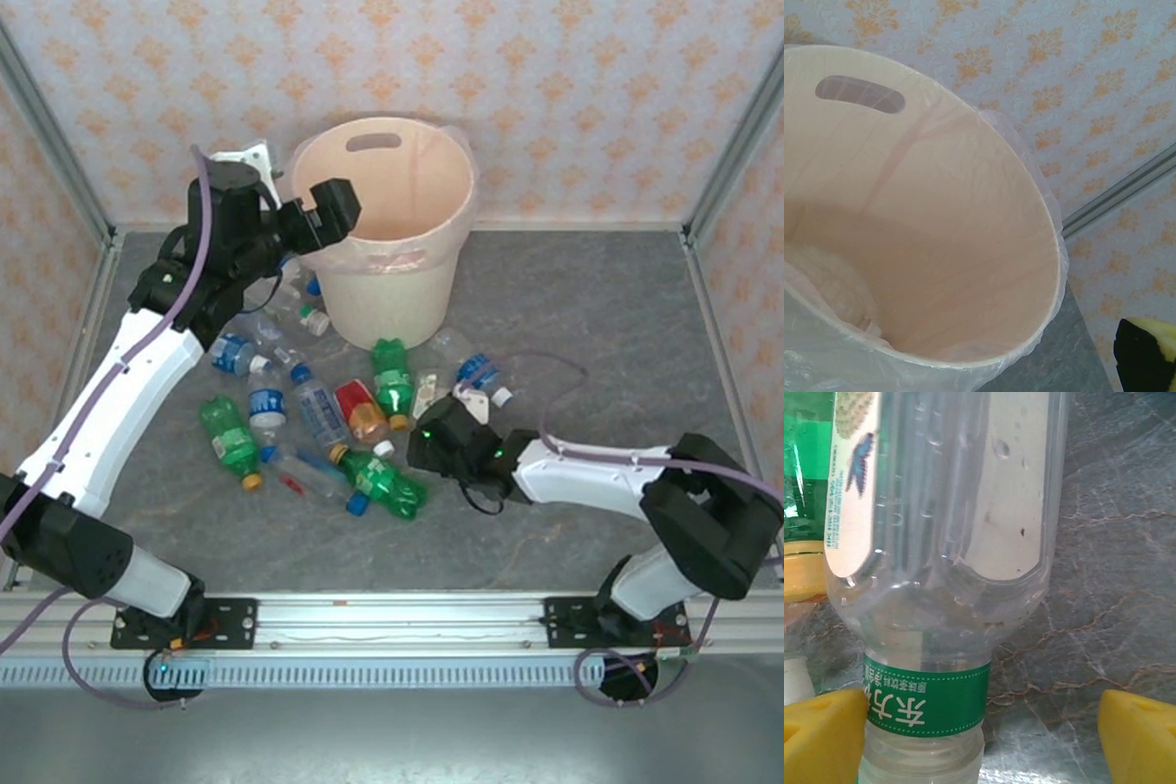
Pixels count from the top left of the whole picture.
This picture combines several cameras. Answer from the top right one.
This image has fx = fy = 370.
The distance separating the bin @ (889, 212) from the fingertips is 36cm.
